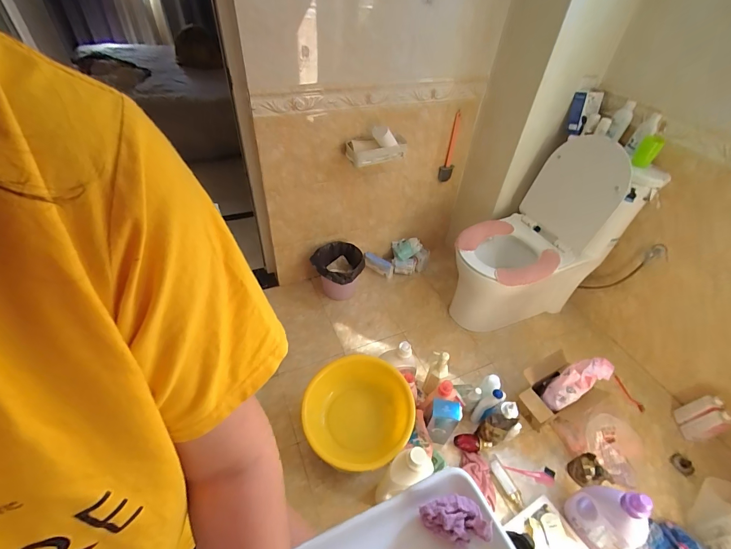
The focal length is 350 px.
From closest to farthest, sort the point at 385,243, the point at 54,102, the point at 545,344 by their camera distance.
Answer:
the point at 54,102 → the point at 545,344 → the point at 385,243

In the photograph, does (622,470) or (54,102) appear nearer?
(54,102)

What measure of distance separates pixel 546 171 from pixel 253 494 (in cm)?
166.6

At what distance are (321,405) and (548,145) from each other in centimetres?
152.7

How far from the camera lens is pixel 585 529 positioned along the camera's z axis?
41.25 inches

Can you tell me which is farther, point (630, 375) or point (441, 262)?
point (441, 262)

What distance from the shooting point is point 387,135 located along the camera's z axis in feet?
4.624

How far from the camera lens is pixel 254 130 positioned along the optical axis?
1.214 meters

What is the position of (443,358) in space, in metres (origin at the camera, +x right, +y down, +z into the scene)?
(0.283, 0.304, 1.249)

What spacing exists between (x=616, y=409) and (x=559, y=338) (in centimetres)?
35.5

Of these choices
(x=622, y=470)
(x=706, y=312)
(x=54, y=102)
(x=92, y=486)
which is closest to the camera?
(x=54, y=102)

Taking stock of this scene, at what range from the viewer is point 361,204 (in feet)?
5.456

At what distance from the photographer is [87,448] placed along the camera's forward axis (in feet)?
0.569

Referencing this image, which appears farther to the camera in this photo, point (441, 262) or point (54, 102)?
point (441, 262)

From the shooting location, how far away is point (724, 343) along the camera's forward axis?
1286 mm

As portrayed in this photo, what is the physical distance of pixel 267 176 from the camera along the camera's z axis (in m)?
1.344

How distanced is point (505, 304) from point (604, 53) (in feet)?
3.735

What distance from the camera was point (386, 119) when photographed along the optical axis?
58.00 inches

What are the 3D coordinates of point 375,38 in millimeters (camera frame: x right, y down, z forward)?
(37, -817, 1199)

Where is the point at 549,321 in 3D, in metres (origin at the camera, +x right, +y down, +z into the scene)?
(0.922, 0.235, 1.728)

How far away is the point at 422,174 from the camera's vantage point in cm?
176.0

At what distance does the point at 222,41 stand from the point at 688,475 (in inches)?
84.60

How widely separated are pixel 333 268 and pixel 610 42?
153.1 centimetres
